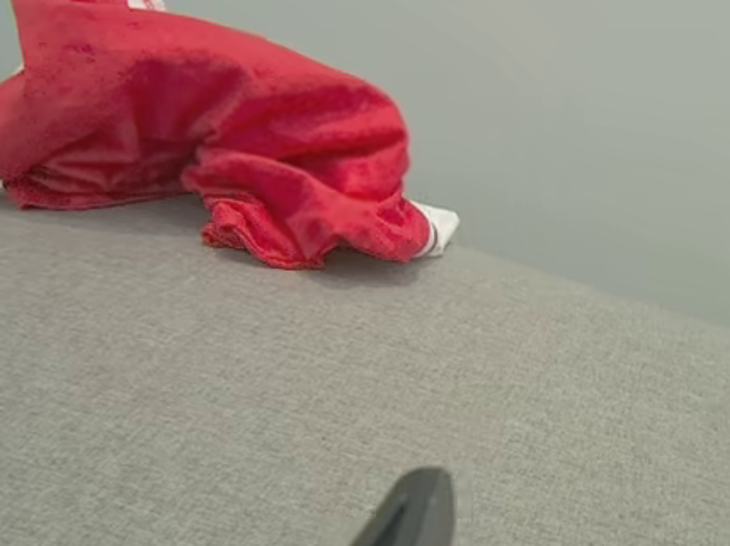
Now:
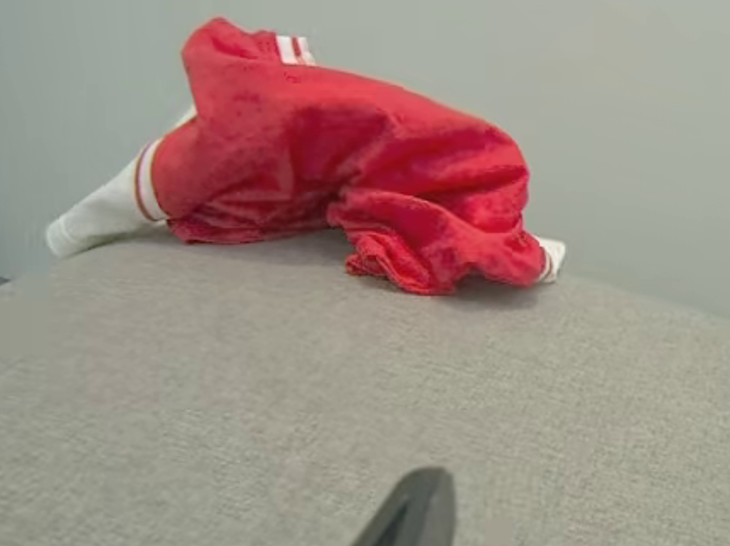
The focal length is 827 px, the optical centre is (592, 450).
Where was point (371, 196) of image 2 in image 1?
[227, 159]
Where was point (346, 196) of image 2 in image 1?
[201, 158]
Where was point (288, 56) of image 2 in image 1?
[135, 0]
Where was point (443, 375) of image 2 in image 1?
[299, 361]
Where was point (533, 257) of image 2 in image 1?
[413, 229]
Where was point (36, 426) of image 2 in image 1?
out of view
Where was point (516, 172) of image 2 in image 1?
[394, 135]
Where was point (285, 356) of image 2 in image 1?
[116, 340]
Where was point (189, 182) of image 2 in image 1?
[20, 141]
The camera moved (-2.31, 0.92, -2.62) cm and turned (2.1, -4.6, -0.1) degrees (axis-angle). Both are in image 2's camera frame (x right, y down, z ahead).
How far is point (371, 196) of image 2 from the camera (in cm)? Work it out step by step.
Same point in image 1: (227, 159)
Lens distortion: small
Corrected for the turn = (227, 159) rotated by (-2.1, 4.6, 0.1) degrees = (308, 200)
Shift in x = 308 - 371 = -63 px
Pixels from centre = 308 - 592 = -284 px
Depth = (focal length * move right - pixels from centre * move ahead) / shift = (827 * (-2.31) - (-284) * (-2.62)) / (-63) = (-1910.37 - 744.08) / (-63) = -2654.45 / (-63) = 42.1 cm
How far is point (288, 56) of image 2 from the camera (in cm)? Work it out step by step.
Same point in image 1: (135, 0)
Lens distortion: too large to triangulate
Depth ~ 42.7 cm
